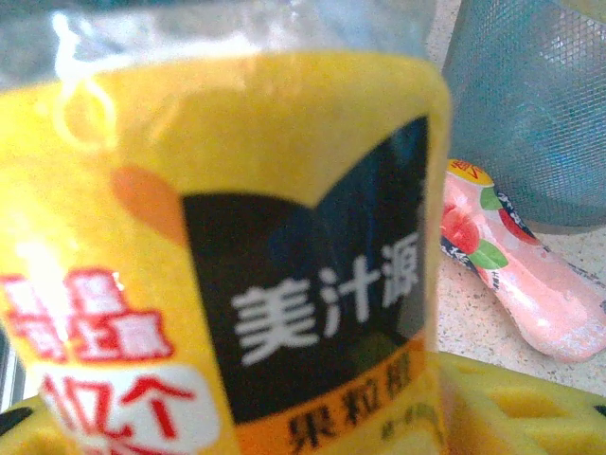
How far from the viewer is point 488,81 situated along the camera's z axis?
262mm

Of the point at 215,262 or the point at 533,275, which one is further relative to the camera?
the point at 533,275

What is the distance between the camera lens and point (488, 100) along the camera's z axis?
27.0cm

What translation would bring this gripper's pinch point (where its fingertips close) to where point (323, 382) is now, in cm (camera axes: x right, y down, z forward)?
(0.1, -1.5, -4.5)

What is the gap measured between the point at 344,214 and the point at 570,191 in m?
0.30

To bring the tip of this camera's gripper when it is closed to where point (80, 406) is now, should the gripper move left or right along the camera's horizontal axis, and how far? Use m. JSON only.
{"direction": "left", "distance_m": 0.031}

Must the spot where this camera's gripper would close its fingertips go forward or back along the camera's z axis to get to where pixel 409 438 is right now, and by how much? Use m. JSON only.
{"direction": "back", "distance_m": 0.035}

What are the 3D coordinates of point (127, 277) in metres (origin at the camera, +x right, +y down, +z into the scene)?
(-0.020, 0.005, 0.042)

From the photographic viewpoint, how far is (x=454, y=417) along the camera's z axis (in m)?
0.07

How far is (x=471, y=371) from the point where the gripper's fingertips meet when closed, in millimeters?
38

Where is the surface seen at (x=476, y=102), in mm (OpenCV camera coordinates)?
(132, -98, 282)

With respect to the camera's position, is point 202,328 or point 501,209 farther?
point 501,209

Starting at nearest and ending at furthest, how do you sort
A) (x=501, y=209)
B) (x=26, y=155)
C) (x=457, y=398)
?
(x=26, y=155)
(x=457, y=398)
(x=501, y=209)

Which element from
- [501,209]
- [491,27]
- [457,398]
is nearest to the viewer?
[457,398]

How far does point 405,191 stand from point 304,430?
35 millimetres

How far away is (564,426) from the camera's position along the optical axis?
0.06 metres

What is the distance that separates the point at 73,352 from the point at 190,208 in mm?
23

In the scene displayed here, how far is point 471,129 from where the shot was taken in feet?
0.99

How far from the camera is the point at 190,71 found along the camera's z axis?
41 millimetres

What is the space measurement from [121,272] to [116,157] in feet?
0.04

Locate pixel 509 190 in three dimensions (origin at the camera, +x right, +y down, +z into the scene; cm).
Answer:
(17.0, -3.4, 30.4)

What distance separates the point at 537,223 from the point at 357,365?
336 millimetres

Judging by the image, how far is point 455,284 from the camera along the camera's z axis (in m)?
0.31

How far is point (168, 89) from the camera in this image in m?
0.04

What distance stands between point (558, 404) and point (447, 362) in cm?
2.1

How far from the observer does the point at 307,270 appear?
4.6cm

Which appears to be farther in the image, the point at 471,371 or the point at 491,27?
the point at 491,27
